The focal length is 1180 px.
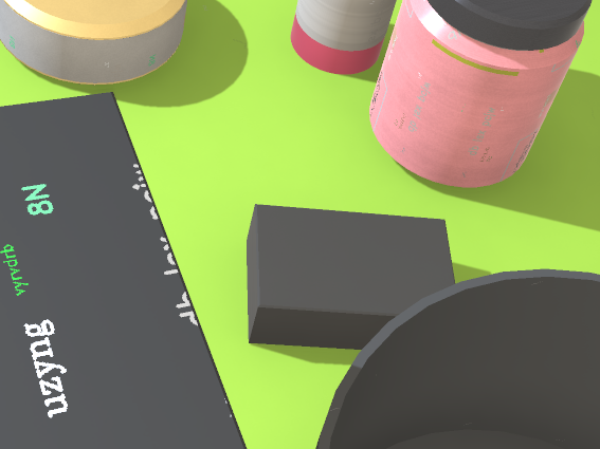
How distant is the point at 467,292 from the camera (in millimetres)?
358

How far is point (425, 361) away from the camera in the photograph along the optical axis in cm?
38.2

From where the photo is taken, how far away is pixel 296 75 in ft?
1.78

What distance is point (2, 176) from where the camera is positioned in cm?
25.4

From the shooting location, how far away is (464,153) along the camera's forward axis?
1.612ft

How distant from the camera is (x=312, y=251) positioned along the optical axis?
446 mm

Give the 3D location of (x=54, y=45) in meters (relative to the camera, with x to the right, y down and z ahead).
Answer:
(-0.103, -0.075, 0.494)

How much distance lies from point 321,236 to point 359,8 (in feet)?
0.40

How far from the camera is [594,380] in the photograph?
1.325 ft

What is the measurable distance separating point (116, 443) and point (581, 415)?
24.2cm

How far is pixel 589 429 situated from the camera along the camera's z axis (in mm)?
423

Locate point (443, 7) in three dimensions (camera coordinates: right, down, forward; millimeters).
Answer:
(55, -83, 452)

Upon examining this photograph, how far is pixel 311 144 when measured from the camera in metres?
0.52

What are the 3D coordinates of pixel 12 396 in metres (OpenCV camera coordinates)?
(-0.054, 0.032, 0.221)
